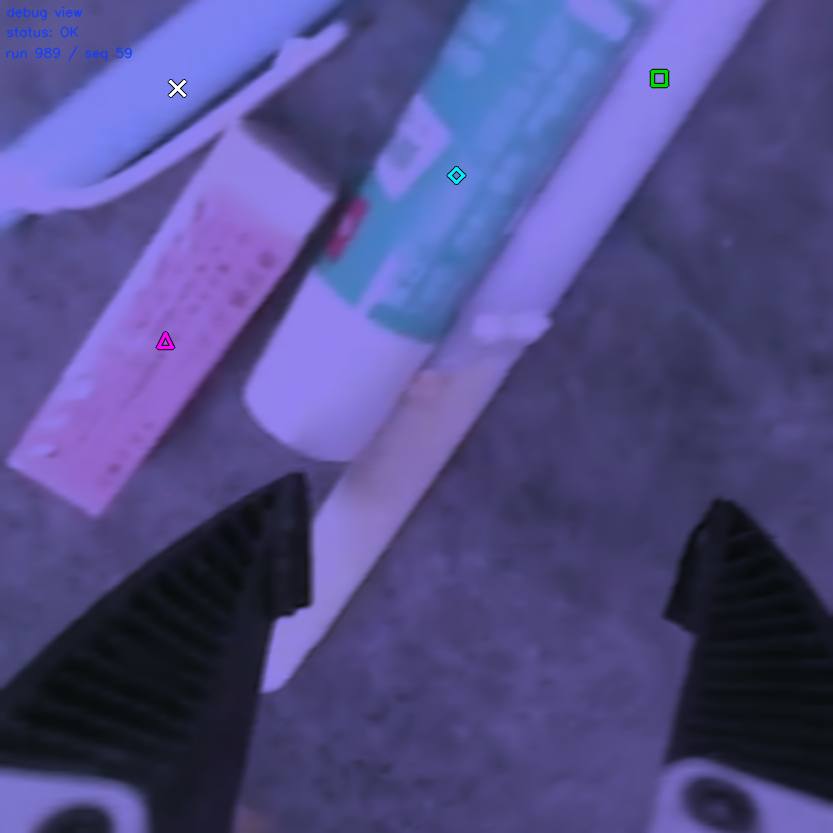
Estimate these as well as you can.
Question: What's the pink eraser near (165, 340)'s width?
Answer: 0.016 metres

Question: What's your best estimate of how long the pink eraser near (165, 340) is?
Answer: 0.059 metres

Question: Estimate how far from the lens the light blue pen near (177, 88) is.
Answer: 0.118 metres

